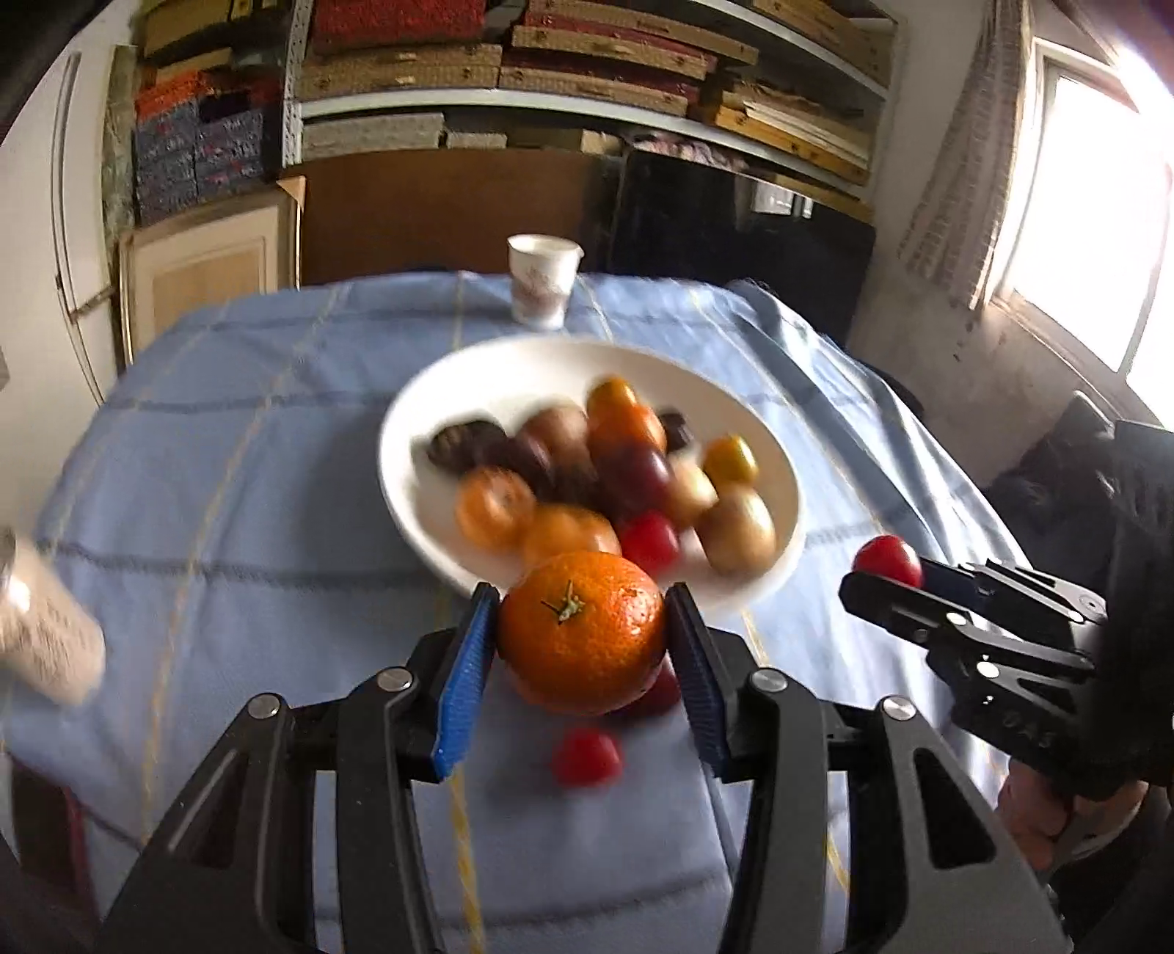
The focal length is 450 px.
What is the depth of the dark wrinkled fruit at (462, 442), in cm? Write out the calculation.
Physical size ≈ 4.0 cm
Edge pixels: (438, 466), (486, 419)
Apparent size = √((486 - 438)² + (466 - 419)²) = 67 px
Distance from the camera = focal length × physical size / apparent size = 450 × 4.0 / 67 = 26.9 cm
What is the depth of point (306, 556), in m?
0.211
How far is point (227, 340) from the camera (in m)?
0.357
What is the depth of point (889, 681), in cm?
20.4
